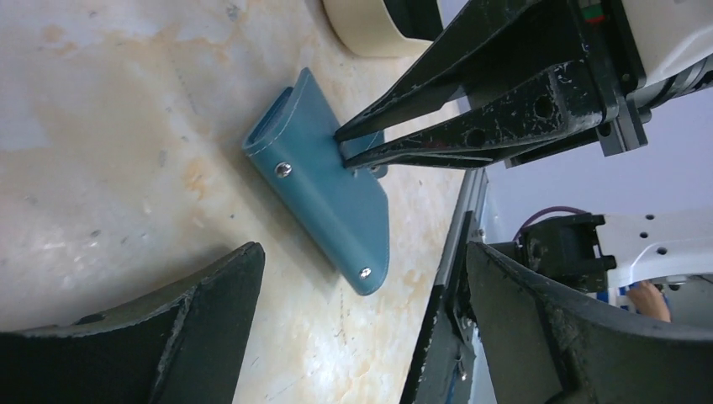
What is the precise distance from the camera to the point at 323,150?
0.601ft

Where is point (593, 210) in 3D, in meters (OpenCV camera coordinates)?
(0.432, 0.016, 0.674)

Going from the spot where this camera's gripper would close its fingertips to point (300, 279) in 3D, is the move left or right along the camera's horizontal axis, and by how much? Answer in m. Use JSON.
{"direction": "left", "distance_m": 0.032}

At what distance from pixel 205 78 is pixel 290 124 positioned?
0.040 metres

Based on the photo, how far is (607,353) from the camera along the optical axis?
0.201ft

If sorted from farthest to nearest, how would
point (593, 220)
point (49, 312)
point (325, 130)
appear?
point (593, 220) → point (325, 130) → point (49, 312)

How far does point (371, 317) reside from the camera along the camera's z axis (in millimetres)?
242

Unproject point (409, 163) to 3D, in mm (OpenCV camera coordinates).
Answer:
(27, -22, 206)

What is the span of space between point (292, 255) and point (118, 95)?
0.100 metres

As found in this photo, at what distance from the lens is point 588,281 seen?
35.9 cm

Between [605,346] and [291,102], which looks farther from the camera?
[291,102]

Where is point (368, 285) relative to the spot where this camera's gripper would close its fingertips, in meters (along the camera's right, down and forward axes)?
(0.003, 0.025, 0.045)

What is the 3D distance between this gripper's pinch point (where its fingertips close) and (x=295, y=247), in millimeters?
50

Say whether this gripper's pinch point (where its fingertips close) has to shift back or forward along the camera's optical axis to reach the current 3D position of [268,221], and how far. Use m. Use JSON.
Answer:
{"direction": "forward", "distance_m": 0.023}

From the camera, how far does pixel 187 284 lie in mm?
97

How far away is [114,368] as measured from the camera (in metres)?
0.062

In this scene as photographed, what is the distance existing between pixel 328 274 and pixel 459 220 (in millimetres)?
311

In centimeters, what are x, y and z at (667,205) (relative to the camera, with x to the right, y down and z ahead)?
(52.8, 0.7, 62.1)

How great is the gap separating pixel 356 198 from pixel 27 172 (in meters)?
0.137

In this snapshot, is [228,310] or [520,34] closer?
[228,310]

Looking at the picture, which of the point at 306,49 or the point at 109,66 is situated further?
the point at 306,49

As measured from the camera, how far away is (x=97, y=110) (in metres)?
0.113

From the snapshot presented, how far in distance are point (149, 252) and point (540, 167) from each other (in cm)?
69.5

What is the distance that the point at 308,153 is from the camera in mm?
168

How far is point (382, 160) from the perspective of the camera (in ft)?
0.616

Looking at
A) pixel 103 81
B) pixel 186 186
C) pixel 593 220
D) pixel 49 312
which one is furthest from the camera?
pixel 593 220

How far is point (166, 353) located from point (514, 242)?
41.6 centimetres
